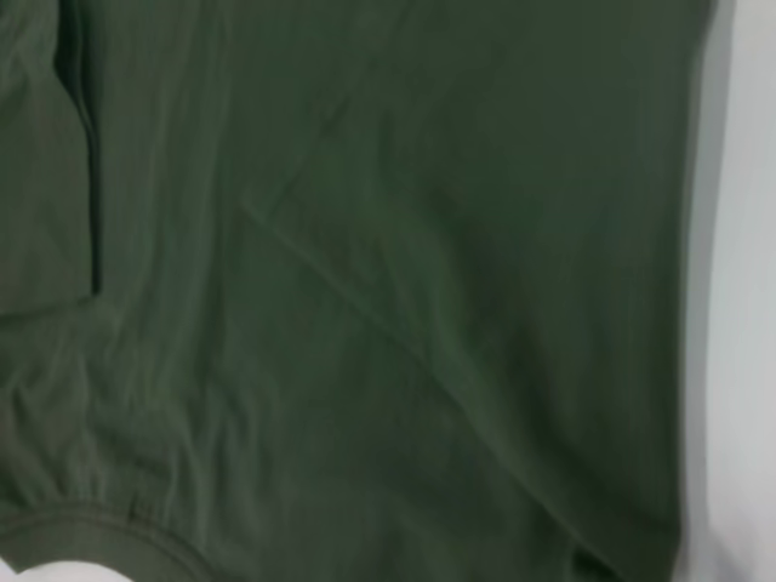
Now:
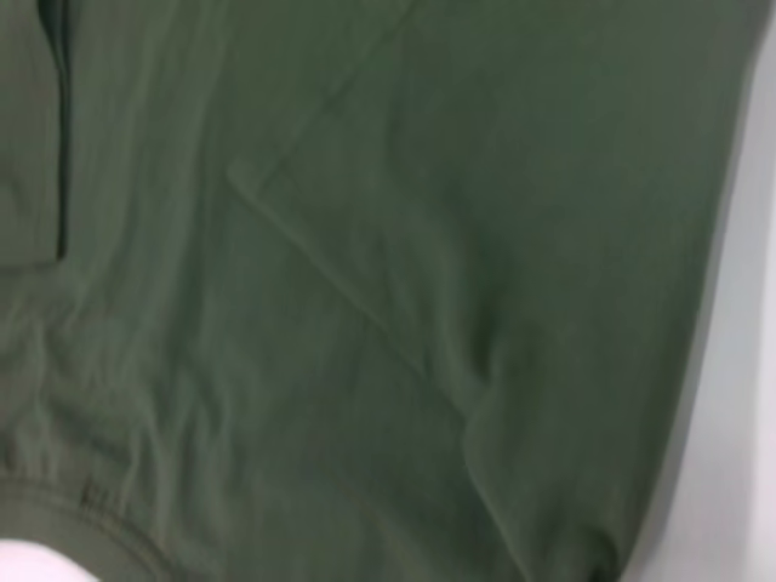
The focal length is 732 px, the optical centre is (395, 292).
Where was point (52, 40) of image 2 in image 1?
[77, 96]
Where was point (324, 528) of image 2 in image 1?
[347, 522]
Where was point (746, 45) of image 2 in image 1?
[696, 38]
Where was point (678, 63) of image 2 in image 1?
[635, 61]
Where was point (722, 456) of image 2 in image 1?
[707, 424]
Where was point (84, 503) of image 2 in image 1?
[131, 519]
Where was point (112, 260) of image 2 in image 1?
[142, 291]
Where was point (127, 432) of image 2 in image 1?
[166, 448]
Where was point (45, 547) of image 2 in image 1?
[98, 565]
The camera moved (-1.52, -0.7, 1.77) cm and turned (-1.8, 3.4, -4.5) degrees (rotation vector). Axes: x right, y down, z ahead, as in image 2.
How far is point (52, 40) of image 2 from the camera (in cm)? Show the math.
In image 1: (77, 96)
Lens distortion: small
With the camera's turn undone = (77, 96) rotated by (1.8, -3.4, 4.5) degrees = (39, 38)
Shift in x = 39 − 52 = -13 px
Pixels from centre = 39 − 395 = -356 px
Depth = (focal length × move right − pixels from centre × move ahead) / shift = (732 × (-1.52) − (-356) × 1.77) / (-13) = (-1112.64 − (-630.12)) / (-13) = -482.52 / (-13) = 37.1 cm
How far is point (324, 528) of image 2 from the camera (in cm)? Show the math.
In image 1: (347, 522)
Lens distortion: small
With the camera's turn undone = (347, 522) rotated by (1.8, -3.4, 4.5) degrees = (287, 492)
Shift in x = 287 − 324 = -37 px
Pixels from centre = 287 − 395 = -108 px
Depth = (focal length × move right − pixels from centre × move ahead) / shift = (732 × (-1.52) − (-108) × 1.77) / (-37) = (-1112.64 − (-191.16)) / (-37) = -921.48 / (-37) = 24.9 cm
